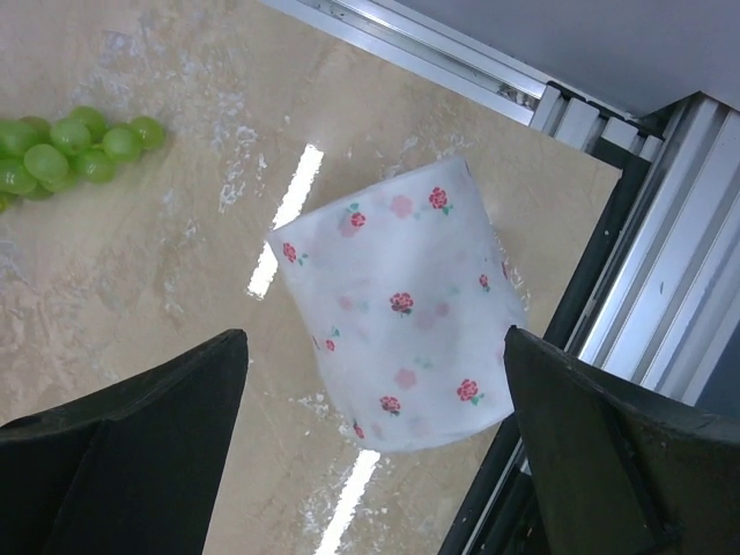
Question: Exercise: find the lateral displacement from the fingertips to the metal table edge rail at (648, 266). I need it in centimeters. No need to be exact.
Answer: Right by 18 cm.

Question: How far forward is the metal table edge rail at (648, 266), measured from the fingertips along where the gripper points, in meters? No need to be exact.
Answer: Approx. 0.12 m.

